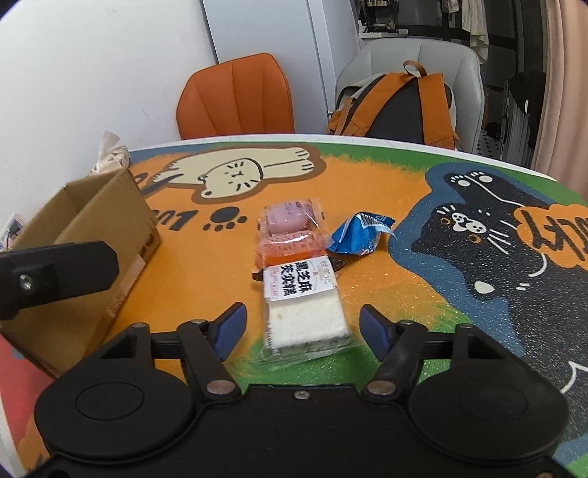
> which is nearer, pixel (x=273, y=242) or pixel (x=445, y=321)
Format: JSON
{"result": "pixel (x=445, y=321)"}
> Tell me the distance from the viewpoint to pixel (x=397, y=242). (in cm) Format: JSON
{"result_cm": 23}
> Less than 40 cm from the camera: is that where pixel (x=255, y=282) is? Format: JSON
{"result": true}
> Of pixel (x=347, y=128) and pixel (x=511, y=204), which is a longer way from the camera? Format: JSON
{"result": "pixel (x=347, y=128)"}
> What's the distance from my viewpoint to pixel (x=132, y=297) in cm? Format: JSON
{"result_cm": 24}
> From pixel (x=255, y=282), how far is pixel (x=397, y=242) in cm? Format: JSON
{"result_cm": 13}
